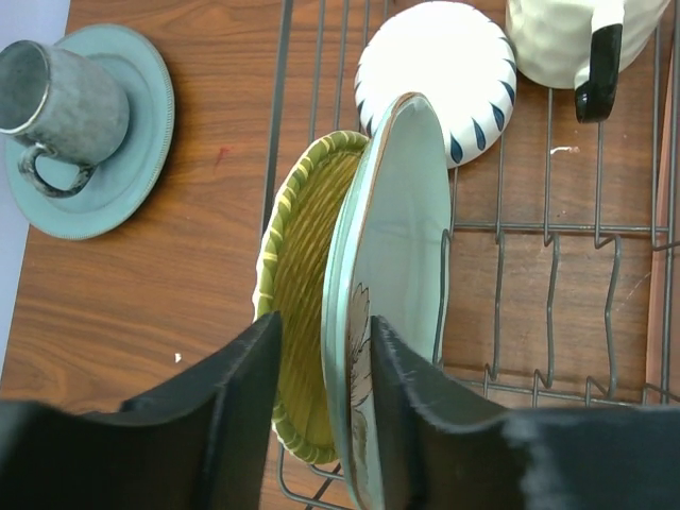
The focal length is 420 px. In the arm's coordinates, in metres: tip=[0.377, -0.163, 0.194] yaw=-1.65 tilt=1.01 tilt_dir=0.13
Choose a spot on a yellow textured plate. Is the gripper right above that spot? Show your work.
Yellow textured plate: at (295, 241)
Spot straight below the gripper: (407, 319)
Gap right in the image ≈ -0.019 m
Gap up in the image ≈ 0.035 m
Image right, in the arm's axes = (cos(yaw), sin(yaw)) = (cos(-1.65), sin(-1.65)) = (-0.079, -0.997)
Image up, in the arm's axes = (-sin(yaw), cos(yaw)) = (0.997, -0.079)
Move = gap right × image right + gap up × image up = -0.019 × (-0.079, -0.997) + 0.035 × (0.997, -0.079) = (0.036, 0.016) m
Goal = tip + move = (0.377, -0.163) + (0.036, 0.016) = (0.413, -0.147) m
Distance to move = √(0.036² + 0.016²) = 0.039 m
Lined up (within 0.02 m)? 0.039 ≥ 0.02, so no
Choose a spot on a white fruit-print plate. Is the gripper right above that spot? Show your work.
White fruit-print plate: at (388, 268)
Spot straight below the gripper: (407, 319)
Gap right in the image ≈ 0.012 m (measured in the arm's xy plane; from this camera angle, the point appears left of the landing spot)
Gap up in the image ≈ 0.026 m
Image right, in the arm's axes = (cos(yaw), sin(yaw)) = (cos(-1.65), sin(-1.65)) = (-0.079, -0.997)
Image up, in the arm's axes = (-sin(yaw), cos(yaw)) = (0.997, -0.079)
Move = gap right × image right + gap up × image up = 0.012 × (-0.079, -0.997) + 0.026 × (0.997, -0.079) = (0.025, -0.014) m
Goal = tip + move = (0.377, -0.163) + (0.025, -0.014) = (0.402, -0.177) m
Distance to move = √(0.025² + (-0.014)²) = 0.029 m
Lined up (within 0.02 m)? 0.029 ≥ 0.02, so no
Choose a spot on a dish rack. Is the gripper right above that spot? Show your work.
Dish rack: at (598, 392)
Spot straight below the gripper: (407, 319)
Gap right in the image ≈ 0.127 m
Gap up in the image ≈ -0.048 m
Image right, in the arm's axes = (cos(yaw), sin(yaw)) = (cos(-1.65), sin(-1.65)) = (-0.079, -0.997)
Image up, in the arm's axes = (-sin(yaw), cos(yaw)) = (0.997, -0.079)
Move = gap right × image right + gap up × image up = 0.127 × (-0.079, -0.997) + (-0.048) × (0.997, -0.079) = (-0.058, -0.123) m
Goal = tip + move = (0.377, -0.163) + (-0.058, -0.123) = (0.319, -0.286) m
Distance to move = √((-0.058)² + (-0.123)²) = 0.136 m
Lined up (within 0.02 m)? 0.136 ≥ 0.02, so no
